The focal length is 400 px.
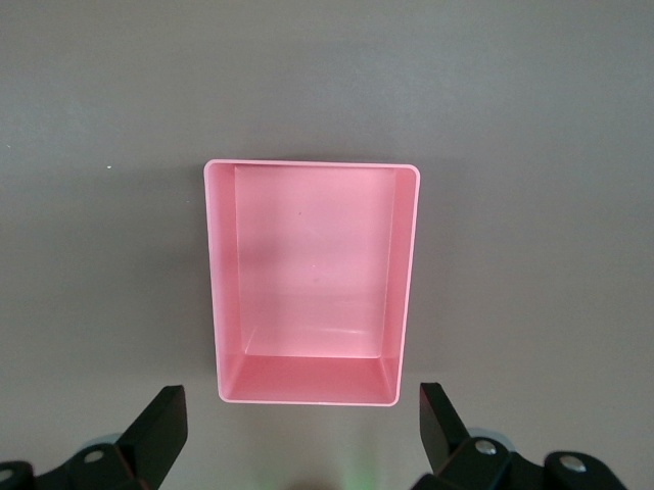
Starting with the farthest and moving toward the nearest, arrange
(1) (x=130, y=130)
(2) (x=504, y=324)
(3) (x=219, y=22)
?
(2) (x=504, y=324), (1) (x=130, y=130), (3) (x=219, y=22)

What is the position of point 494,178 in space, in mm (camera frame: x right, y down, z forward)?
(225, -93, 537)

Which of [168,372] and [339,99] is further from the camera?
[168,372]

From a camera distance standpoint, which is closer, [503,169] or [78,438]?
[503,169]

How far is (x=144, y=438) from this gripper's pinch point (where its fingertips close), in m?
0.07

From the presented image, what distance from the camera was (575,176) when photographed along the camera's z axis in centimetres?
53.5

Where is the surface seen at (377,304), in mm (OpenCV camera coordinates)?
(72, 87, 592)

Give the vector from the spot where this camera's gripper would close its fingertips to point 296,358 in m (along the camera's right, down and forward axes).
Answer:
(-0.040, 0.116, 0.454)

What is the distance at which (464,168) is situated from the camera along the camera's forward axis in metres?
0.53

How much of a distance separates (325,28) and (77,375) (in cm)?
63.9

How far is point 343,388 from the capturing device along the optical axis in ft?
1.83

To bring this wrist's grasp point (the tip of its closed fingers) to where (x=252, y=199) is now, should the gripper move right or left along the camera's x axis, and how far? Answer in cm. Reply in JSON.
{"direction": "left", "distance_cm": 9.5}

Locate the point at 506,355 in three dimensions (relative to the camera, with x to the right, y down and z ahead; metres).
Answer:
(0.278, 0.172, 0.618)

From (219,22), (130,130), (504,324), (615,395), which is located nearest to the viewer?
(219,22)

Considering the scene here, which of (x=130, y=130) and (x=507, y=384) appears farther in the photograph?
(x=507, y=384)

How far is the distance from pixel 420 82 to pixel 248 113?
22.4cm

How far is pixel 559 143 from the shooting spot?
0.52m

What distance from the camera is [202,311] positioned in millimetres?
596

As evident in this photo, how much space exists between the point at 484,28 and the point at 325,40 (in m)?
0.20

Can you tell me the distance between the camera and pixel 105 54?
1.615 feet

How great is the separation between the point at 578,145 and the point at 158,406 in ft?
1.92

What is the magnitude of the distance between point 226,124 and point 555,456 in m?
0.51

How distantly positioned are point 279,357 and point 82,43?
504 mm

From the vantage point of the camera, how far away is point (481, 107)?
1.673 ft

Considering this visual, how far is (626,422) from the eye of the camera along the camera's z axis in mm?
656

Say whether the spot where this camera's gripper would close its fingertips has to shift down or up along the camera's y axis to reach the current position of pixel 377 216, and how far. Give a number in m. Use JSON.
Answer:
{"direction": "up", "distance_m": 0.101}

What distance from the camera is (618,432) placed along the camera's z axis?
663 mm
